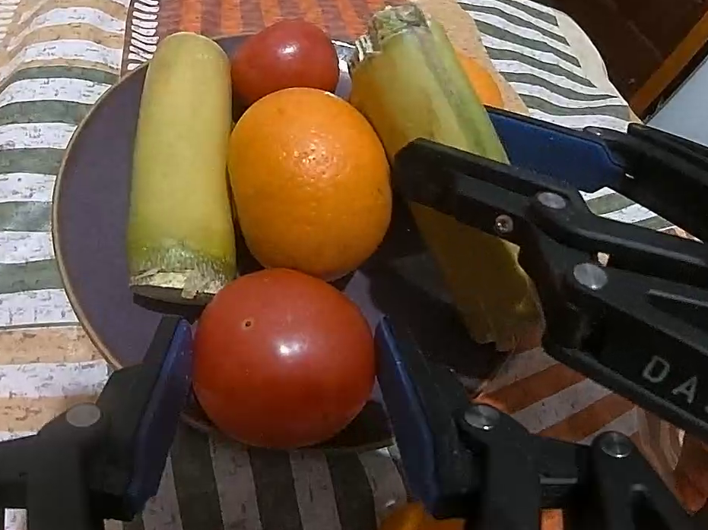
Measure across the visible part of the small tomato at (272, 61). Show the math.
Real size ≈ 4.5 cm
Edge pixels: (231, 70), (335, 50)
Size in pixels = √((335 − 231)² + (70 − 50)²) = 106 px
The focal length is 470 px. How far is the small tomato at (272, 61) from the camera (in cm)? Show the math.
Depth = focal length × real size / size in pixels = 470 × 4.5 / 106 = 20.0 cm
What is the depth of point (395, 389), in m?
0.094
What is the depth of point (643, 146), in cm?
11.8
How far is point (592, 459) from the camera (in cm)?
6.1
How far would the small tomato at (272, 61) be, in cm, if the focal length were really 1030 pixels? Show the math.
Depth = focal length × real size / size in pixels = 1030 × 4.5 / 106 = 43.7 cm
